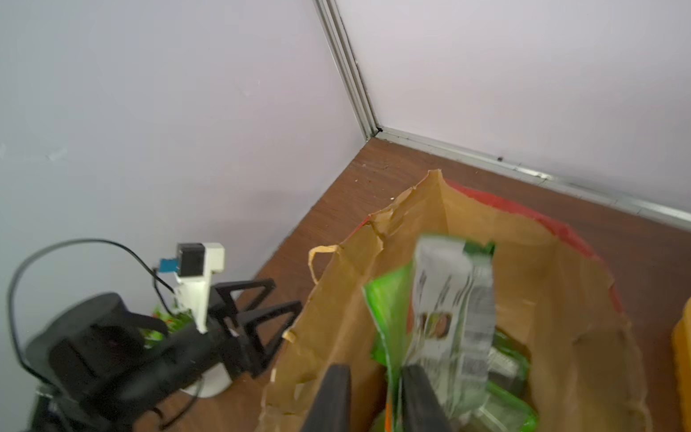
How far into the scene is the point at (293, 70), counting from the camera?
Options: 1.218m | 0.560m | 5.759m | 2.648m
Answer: 0.560m
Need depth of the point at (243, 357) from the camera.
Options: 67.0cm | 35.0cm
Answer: 35.0cm
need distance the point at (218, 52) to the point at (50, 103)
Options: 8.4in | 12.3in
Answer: 8.4in
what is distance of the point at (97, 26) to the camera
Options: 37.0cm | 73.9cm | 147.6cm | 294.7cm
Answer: 37.0cm
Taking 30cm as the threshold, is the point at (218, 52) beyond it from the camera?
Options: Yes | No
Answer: Yes
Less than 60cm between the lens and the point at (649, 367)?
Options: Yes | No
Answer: Yes
